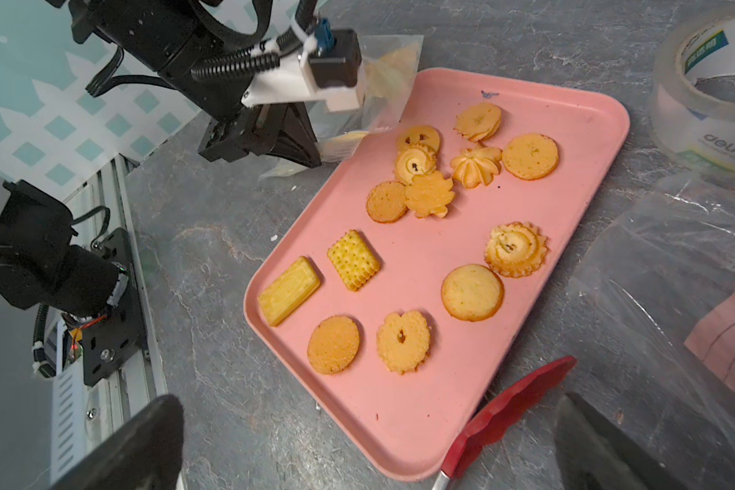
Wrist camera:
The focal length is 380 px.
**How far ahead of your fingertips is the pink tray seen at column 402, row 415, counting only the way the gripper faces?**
around 10.5 cm

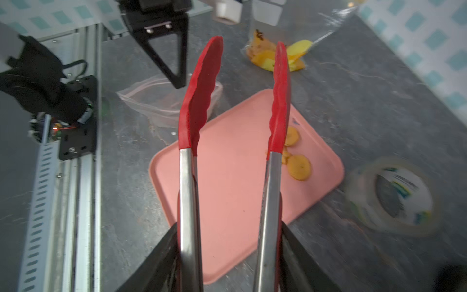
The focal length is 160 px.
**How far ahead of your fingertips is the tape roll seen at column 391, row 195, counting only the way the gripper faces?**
around 14.9 cm

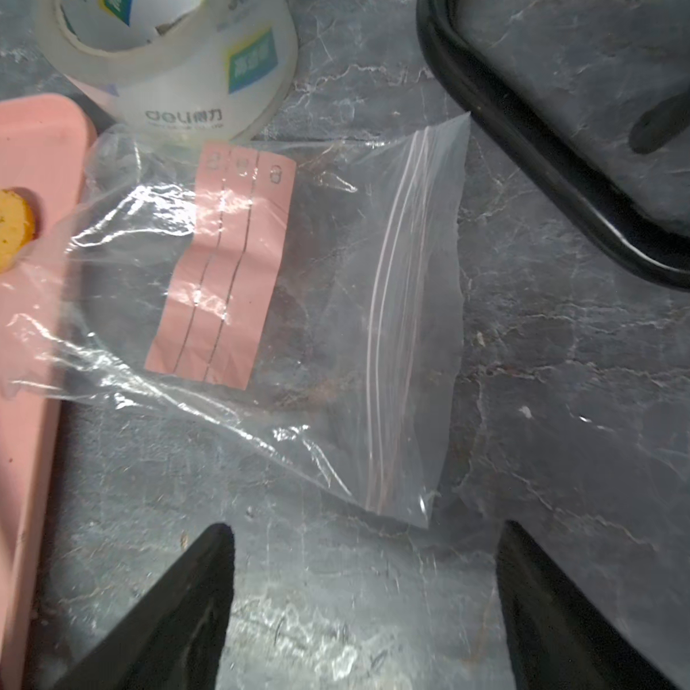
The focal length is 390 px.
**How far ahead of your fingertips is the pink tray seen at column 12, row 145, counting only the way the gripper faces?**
around 17.3 cm

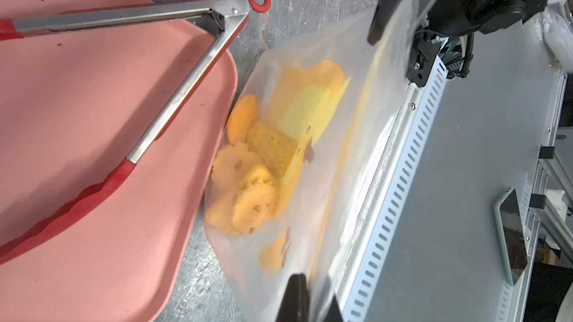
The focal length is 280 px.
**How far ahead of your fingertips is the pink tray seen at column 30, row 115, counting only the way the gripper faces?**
around 9.9 cm

